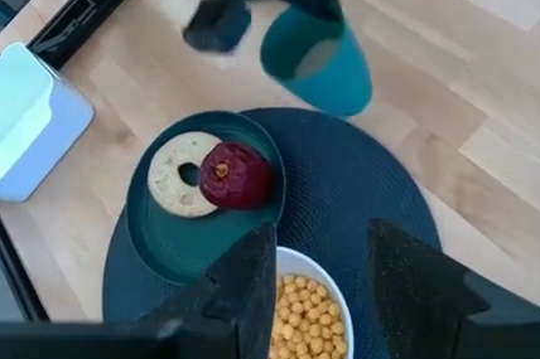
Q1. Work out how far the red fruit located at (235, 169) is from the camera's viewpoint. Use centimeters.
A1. about 39 cm

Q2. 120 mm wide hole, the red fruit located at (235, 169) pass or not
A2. yes

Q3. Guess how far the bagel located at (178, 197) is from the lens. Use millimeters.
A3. about 470 mm

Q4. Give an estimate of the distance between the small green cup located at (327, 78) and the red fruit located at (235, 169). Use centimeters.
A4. about 13 cm

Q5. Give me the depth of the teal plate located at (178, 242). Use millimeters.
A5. about 471 mm

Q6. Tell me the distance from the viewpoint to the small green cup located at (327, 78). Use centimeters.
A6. about 33 cm

